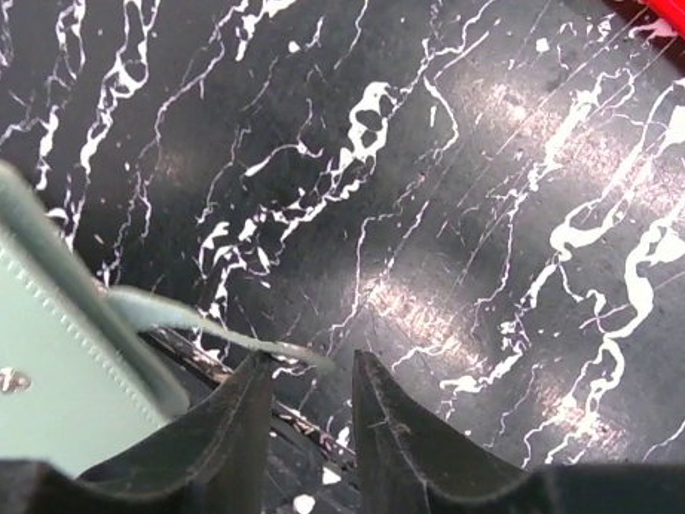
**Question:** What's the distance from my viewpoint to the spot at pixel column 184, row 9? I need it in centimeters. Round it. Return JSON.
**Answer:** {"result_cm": 36}

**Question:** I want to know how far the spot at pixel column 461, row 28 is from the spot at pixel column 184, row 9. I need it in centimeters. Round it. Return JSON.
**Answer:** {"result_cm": 17}

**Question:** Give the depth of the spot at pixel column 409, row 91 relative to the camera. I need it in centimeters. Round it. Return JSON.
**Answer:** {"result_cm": 33}

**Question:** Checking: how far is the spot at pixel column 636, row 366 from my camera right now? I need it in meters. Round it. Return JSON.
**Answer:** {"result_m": 0.32}

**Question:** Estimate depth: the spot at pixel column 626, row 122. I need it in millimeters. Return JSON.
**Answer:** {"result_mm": 307}

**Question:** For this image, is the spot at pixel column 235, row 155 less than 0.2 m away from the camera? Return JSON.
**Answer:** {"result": false}

